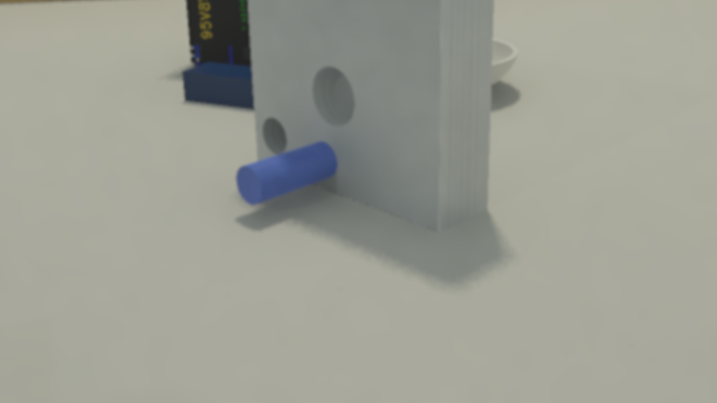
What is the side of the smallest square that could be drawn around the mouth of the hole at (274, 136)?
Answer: 1.7cm
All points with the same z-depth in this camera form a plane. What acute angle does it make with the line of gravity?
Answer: 23 degrees
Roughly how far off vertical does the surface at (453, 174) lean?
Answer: 0 degrees
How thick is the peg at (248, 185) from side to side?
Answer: 1.6cm
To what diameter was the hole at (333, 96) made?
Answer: 2.5cm
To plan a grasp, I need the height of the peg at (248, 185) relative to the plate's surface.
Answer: 4.0cm
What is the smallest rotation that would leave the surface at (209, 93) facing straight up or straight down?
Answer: 90 degrees
